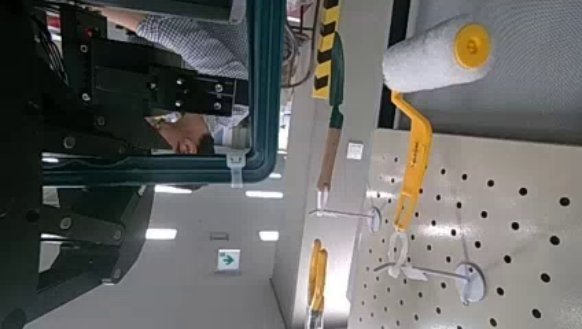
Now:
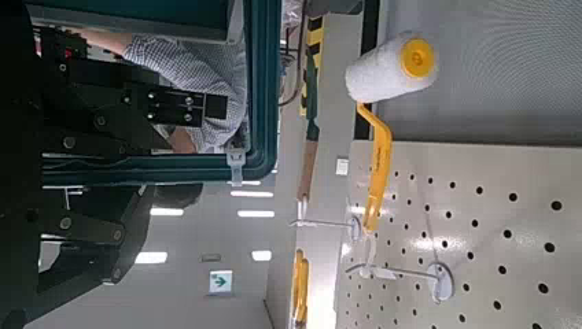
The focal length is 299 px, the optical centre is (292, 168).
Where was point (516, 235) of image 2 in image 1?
[565, 242]
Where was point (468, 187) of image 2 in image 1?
[510, 187]
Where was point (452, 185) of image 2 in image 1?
[490, 184]
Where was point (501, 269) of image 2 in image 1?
[544, 277]
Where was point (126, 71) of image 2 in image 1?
[151, 54]
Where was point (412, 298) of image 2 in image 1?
[436, 296]
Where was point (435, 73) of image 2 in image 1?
[490, 63]
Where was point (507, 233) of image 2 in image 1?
[554, 240]
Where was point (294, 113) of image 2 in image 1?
[306, 94]
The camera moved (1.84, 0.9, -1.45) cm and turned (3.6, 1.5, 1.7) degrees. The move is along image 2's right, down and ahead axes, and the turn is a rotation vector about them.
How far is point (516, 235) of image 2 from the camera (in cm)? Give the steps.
Match in image 1: (565, 242)
Lens distortion: small
Without the rotation = (565, 242) rotated by (-3.6, -1.5, -1.7) degrees = (558, 252)
Parallax in x = 558 - 516 = 42 px
Pixels from centre = 558 - 292 = 266 px
Depth = (focal length * move right - pixels from centre * move ahead) / parallax = (299 * 1.84 - 266 * (-1.45)) / 42 = (550.16 - (-385.7)) / 42 = 935.86 / 42 = 22.3 cm
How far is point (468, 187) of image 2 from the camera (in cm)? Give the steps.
Match in image 1: (510, 187)
Lens distortion: small
Without the rotation = (510, 187) rotated by (-3.6, -1.5, -1.7) degrees = (500, 199)
Parallax in x = 500 - 468 = 32 px
Pixels from centre = 500 - 292 = 208 px
Depth = (focal length * move right - pixels from centre * move ahead) / parallax = (299 * 1.84 - 208 * (-1.45)) / 32 = (550.16 - (-301.6)) / 32 = 851.76 / 32 = 26.6 cm
